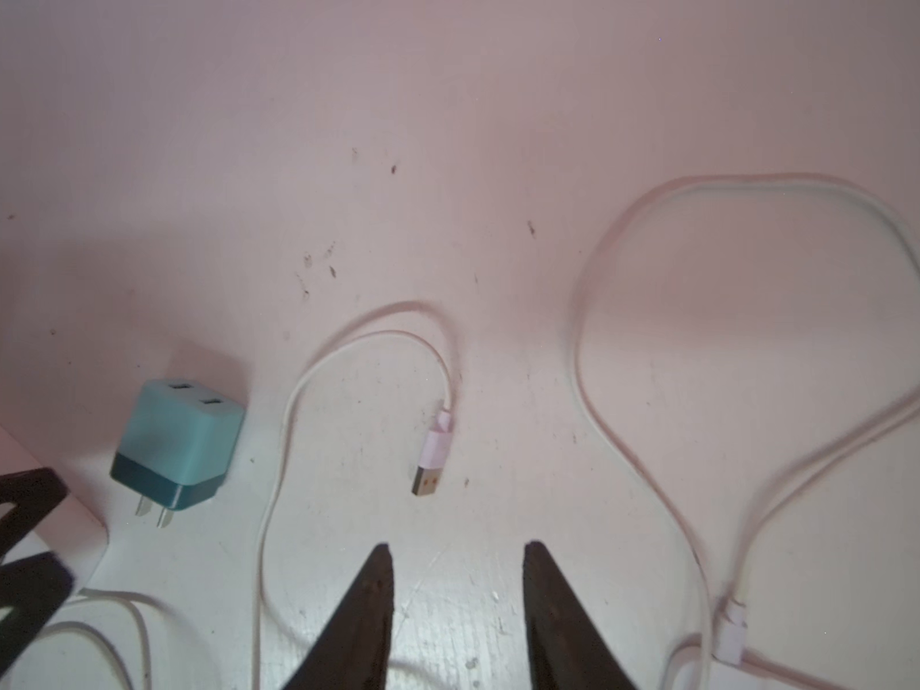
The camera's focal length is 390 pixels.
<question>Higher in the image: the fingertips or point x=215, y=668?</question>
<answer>the fingertips</answer>
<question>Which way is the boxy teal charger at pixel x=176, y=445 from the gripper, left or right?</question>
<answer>left</answer>
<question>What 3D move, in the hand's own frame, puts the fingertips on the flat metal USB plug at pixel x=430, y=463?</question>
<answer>left 0.015 metres, down 0.031 metres, forward 0.067 metres</answer>
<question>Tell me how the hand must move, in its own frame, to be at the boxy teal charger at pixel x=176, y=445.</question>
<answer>left 0.129 metres, down 0.027 metres, forward 0.072 metres</answer>
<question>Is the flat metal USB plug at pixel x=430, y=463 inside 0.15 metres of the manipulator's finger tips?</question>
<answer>yes</answer>
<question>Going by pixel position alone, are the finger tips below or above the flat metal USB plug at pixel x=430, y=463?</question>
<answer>below</answer>
